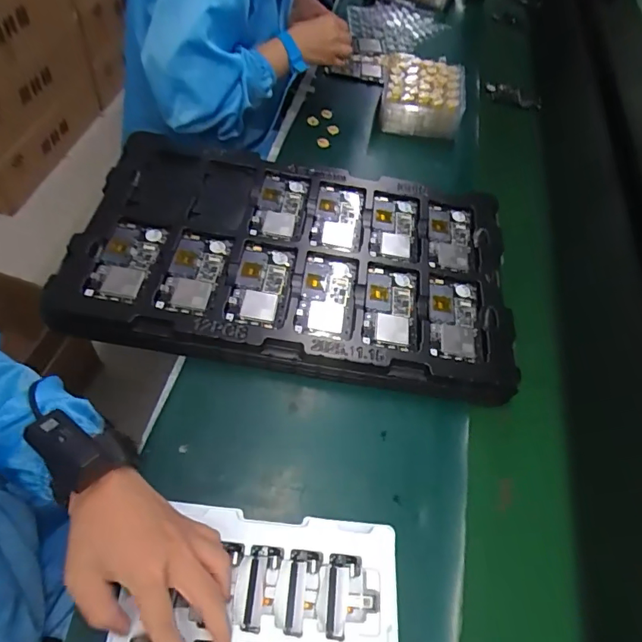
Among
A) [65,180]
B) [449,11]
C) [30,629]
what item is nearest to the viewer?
[30,629]

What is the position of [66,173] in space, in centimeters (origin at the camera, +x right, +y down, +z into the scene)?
(-90.5, -52.6, 165.6)

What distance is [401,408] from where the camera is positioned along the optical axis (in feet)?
1.842

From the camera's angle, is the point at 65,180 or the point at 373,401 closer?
the point at 373,401

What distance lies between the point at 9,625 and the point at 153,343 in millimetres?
282

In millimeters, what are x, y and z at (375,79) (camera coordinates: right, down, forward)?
(110, -490, 944)

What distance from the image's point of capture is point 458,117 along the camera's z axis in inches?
31.59

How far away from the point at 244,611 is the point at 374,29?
108.3 centimetres

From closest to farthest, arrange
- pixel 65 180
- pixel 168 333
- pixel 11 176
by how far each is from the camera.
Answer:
pixel 168 333, pixel 11 176, pixel 65 180

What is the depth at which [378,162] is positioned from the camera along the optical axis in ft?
2.818

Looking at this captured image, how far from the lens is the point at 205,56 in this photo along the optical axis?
0.668m

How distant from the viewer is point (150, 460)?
48.5 centimetres

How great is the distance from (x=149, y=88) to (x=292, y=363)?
534mm

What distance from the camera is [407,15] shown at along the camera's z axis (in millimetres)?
1050

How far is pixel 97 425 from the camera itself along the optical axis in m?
0.441

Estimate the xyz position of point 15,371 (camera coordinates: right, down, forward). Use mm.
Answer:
(-280, 47, 426)

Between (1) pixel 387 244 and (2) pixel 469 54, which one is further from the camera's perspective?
(2) pixel 469 54

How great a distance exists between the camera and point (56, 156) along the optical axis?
63.19 inches

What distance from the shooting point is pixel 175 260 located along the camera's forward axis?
0.591m

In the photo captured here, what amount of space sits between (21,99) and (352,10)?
1.049 meters

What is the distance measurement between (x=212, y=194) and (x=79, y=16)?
1.496 meters

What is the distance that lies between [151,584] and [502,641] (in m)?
0.428
